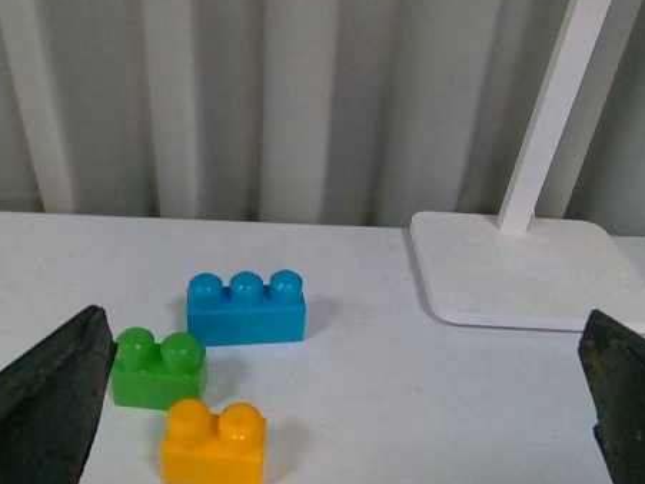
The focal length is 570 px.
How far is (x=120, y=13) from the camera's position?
572 mm

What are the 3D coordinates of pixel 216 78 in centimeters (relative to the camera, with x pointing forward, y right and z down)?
(61.1, -11.6, -17.9)

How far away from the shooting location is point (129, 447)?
1.278 feet

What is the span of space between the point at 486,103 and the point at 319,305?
30.0cm

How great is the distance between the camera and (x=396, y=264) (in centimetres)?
61.0

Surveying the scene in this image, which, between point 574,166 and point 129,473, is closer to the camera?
point 129,473

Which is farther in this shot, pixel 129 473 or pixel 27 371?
pixel 129 473

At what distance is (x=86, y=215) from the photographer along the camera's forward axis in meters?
0.63

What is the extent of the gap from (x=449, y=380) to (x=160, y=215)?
0.41 m

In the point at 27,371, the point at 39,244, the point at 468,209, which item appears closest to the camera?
the point at 27,371

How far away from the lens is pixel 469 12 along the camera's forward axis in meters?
0.57

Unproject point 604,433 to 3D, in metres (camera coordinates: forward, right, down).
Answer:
(0.095, 0.045, 0.031)

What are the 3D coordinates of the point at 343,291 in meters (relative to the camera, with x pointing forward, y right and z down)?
(0.558, 0.020, 0.047)

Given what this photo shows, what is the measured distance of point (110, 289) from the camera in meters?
0.53

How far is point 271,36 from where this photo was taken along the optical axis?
1.872 feet

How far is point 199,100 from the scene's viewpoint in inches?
23.88

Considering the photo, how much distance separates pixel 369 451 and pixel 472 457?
7.3 cm

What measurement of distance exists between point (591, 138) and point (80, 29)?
557 mm

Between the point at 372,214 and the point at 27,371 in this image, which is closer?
the point at 27,371

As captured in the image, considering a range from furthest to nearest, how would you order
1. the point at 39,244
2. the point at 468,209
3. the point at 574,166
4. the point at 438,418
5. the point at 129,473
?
the point at 468,209
the point at 574,166
the point at 39,244
the point at 438,418
the point at 129,473

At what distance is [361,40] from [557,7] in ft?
0.67

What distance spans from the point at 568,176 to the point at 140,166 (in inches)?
19.77

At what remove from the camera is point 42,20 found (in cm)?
54.1
